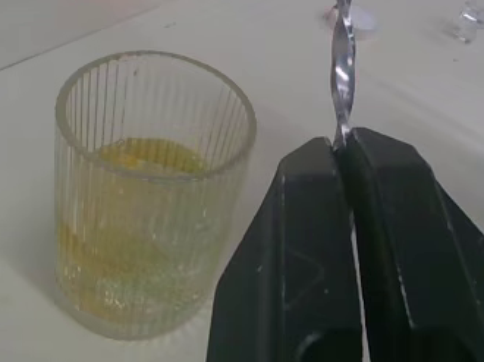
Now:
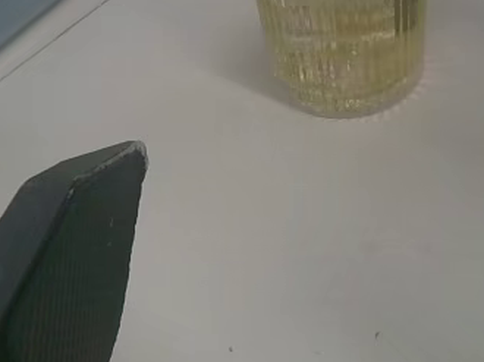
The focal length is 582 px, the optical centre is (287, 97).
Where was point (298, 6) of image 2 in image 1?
[91, 239]
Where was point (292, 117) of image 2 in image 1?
[60, 320]
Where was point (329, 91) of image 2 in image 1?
[103, 314]
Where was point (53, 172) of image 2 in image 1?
on the gripper
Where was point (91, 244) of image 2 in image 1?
on the gripper
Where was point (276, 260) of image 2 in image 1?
out of view
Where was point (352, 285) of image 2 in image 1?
out of view
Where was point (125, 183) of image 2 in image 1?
on the gripper
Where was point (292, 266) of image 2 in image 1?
out of view
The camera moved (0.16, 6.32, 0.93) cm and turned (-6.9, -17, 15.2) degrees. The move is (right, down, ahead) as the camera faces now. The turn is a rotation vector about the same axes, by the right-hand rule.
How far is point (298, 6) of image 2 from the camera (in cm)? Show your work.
In image 1: (91, 239)
Lens distortion: small
Without the rotation = (91, 239) rotated by (6.9, 17, -15.2) degrees = (303, 183)
Parallax in y = 183 − 6 = 177 px
Pixels from centre = 183 − 97 = 86 px
Depth = (focal length × move down − pixels from centre × move ahead) ÷ parallax = (582 × 6.32 − 86 × 0.93) ÷ 177 = (3678.24 − 79.98) ÷ 177 = 3598.26 ÷ 177 = 20.3 cm
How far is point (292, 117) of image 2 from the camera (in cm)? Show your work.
In image 1: (60, 320)
Lens distortion: small
Without the rotation = (60, 320) rotated by (6.9, 17, -15.2) degrees = (297, 259)
Parallax in y = 259 − 117 = 142 px
Pixels from centre = 259 − 97 = 162 px
Depth = (focal length × move down − pixels from centre × move ahead) ÷ parallax = (582 × 6.32 − 162 × 0.93) ÷ 142 = (3678.24 − 150.66) ÷ 142 = 3527.58 ÷ 142 = 24.8 cm
